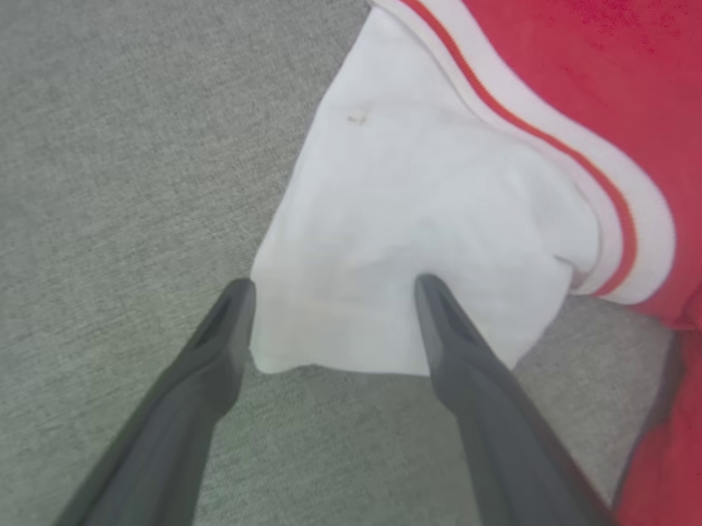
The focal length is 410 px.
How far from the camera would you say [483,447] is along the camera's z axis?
0.068 meters

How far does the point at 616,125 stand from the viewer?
13.0cm

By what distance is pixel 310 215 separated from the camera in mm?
122

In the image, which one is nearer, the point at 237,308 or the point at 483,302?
the point at 237,308

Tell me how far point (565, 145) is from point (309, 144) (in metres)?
0.080

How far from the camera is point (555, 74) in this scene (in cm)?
13.4

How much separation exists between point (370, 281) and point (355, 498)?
0.065 m

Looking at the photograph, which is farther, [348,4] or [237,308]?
[348,4]

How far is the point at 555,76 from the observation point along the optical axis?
13.4 cm

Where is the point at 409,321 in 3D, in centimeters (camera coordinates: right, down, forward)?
(1.7, 1.7, 11.7)

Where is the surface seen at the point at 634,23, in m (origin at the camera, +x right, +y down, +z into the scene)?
(0.102, -0.087, 0.140)

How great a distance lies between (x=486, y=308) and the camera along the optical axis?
115 mm

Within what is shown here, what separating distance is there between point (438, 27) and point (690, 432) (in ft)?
0.484

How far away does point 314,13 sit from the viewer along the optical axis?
0.469 ft

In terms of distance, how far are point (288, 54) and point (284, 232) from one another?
66 mm

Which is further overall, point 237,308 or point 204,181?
point 204,181

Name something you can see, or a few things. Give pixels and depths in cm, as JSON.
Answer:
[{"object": "white sleeve hem", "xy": [339, 342], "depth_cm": 12.1}]

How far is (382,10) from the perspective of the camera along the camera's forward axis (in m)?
0.139
